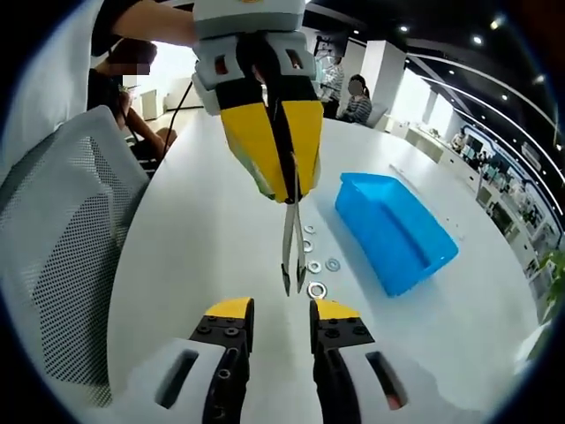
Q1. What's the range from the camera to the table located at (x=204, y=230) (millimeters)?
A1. 192 millimeters

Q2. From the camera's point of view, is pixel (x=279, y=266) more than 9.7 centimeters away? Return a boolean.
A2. true

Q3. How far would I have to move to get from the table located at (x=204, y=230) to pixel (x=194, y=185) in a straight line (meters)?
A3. 0.093 meters

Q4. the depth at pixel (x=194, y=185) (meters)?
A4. 0.249 meters

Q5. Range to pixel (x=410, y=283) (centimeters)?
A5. 13.8 centimeters

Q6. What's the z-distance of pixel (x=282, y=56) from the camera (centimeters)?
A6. 8.3 centimeters

